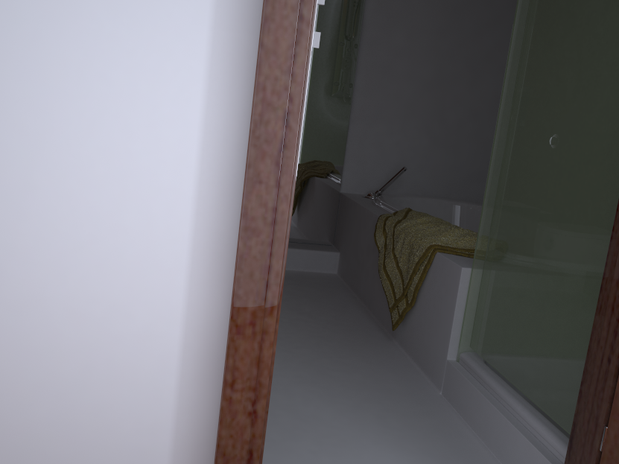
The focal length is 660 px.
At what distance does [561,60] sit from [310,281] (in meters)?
2.00

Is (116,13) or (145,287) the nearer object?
(116,13)

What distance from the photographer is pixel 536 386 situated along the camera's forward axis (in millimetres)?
1844

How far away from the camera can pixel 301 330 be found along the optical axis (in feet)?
9.10

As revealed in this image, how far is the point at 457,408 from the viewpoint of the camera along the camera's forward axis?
217cm

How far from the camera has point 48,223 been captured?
3.61 ft

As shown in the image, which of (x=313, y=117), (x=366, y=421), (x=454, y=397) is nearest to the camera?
(x=366, y=421)

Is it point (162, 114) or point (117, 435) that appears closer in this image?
point (162, 114)

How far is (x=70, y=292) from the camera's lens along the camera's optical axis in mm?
1131

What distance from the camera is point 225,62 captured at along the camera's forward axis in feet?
3.62

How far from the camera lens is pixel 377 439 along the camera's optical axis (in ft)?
6.29

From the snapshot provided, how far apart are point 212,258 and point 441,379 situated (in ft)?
4.54

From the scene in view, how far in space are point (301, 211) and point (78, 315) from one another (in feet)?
9.11

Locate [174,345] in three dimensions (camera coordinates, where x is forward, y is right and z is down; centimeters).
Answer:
(119, -24, 20)

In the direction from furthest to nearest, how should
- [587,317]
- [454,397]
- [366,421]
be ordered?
[454,397] → [366,421] → [587,317]

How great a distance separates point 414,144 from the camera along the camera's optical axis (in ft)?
13.0

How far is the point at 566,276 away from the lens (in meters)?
1.75

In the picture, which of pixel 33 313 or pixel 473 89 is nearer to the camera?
pixel 33 313

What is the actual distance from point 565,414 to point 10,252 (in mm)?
1372

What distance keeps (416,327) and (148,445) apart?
60.3 inches

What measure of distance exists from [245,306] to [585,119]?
109 centimetres

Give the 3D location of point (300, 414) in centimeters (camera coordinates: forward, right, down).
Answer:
(201, -3, 55)

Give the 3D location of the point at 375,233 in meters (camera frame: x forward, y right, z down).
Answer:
(2.98, 0.29, 0.01)
